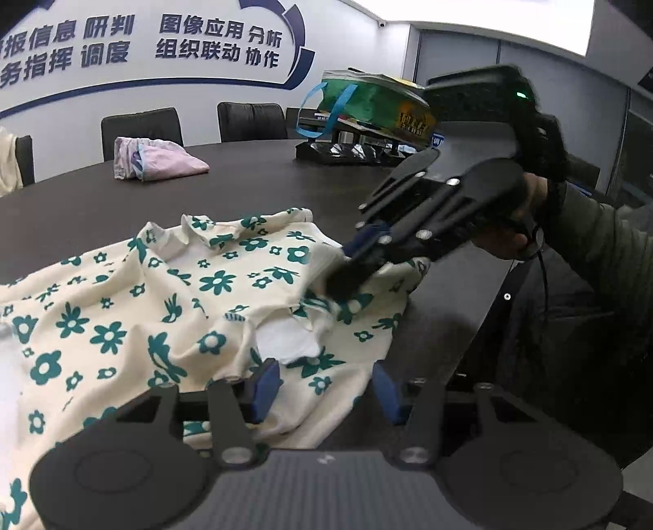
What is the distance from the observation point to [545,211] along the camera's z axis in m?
0.23

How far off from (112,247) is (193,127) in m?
2.84

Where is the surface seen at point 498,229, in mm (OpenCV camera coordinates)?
(139, -53, 213)

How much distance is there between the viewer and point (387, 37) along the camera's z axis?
134.17 inches

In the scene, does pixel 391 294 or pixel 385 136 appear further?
pixel 385 136

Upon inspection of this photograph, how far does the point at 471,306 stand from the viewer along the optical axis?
26.7cm

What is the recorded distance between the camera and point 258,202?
452 mm

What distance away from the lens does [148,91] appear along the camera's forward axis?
1.85 meters

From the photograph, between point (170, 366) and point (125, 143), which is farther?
point (125, 143)

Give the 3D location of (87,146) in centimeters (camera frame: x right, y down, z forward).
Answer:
(-197.2, -122.1, 169.0)

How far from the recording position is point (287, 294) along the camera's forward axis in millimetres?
230

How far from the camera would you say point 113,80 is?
1.55 meters

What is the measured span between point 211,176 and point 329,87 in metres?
0.44

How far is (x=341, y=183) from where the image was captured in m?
0.62

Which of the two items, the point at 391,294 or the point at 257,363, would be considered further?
the point at 391,294

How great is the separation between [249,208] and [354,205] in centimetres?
17.8

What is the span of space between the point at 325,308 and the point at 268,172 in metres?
0.54
